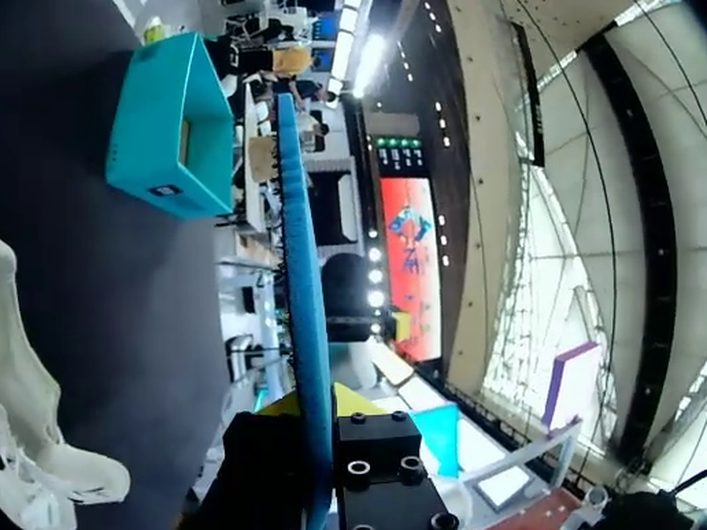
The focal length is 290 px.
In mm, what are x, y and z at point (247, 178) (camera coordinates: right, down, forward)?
(-767, -642, 1964)

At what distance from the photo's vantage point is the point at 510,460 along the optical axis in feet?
5.242

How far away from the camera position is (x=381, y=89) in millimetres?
6512

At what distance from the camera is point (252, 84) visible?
237.0 centimetres

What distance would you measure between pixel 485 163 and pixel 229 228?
5322 millimetres

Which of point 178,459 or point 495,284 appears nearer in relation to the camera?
point 178,459

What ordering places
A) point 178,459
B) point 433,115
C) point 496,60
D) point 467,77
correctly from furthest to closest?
1. point 433,115
2. point 467,77
3. point 496,60
4. point 178,459

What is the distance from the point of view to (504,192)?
5472 millimetres

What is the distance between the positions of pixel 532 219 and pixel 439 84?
12.501 feet

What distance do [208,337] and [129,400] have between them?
1.562 ft

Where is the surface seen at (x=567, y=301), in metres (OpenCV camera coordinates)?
(3.855, 0.608, 4.107)

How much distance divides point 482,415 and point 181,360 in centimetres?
569.9

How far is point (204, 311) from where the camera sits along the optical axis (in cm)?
78.5

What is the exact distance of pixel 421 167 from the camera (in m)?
6.902

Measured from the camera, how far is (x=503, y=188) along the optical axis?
17.938 ft

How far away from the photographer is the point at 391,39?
5535mm

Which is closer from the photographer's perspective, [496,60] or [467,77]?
[496,60]

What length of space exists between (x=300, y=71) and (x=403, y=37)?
12.276 feet

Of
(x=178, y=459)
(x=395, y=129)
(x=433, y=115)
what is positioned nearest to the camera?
(x=178, y=459)

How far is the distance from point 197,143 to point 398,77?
7639mm

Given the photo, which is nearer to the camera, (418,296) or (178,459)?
(178,459)

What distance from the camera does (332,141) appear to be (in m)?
6.775

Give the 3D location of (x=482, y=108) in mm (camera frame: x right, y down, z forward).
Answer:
(2895, -3380, 5212)
